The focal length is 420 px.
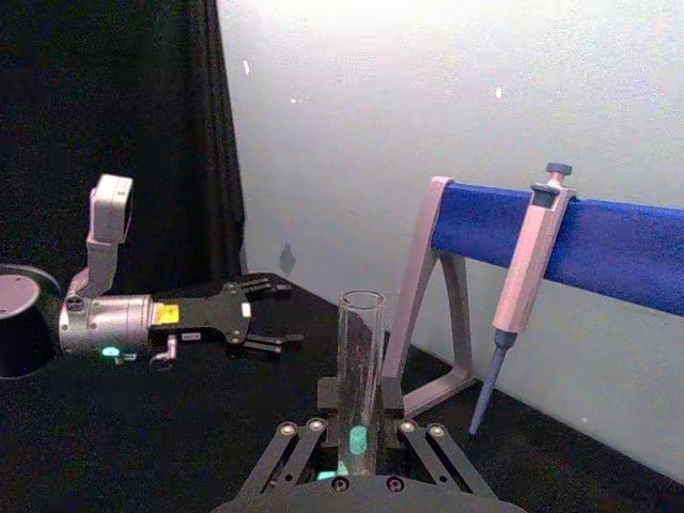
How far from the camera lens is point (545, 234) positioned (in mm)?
321

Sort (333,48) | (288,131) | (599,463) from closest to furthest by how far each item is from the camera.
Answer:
1. (599,463)
2. (333,48)
3. (288,131)

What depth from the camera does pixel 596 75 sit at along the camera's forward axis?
0.395 metres

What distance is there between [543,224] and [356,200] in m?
0.418

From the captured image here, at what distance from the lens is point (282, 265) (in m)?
0.951

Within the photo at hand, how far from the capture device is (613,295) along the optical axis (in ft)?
0.989

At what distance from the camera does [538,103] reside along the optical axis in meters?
0.442

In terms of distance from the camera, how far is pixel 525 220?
325 mm

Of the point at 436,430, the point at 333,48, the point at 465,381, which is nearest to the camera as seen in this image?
the point at 436,430

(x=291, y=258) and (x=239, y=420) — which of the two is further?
(x=291, y=258)

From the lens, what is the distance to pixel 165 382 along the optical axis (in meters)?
0.546

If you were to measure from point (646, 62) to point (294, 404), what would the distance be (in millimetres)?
492

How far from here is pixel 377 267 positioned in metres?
0.700

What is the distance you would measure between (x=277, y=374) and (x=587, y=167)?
1.439 ft

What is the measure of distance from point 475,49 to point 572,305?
310 mm

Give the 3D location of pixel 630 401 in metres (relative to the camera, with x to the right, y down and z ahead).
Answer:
(0.295, 0.147, 0.423)

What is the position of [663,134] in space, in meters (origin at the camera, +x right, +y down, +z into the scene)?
(0.282, -0.107, 0.363)

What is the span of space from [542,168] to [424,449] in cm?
41.0

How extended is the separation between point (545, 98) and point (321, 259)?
19.43 inches

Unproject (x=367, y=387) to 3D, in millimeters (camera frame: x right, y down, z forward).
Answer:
(9, 44, 143)

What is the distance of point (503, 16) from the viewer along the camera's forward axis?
0.454m

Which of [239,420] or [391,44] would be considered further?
[391,44]

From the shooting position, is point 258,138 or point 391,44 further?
point 258,138
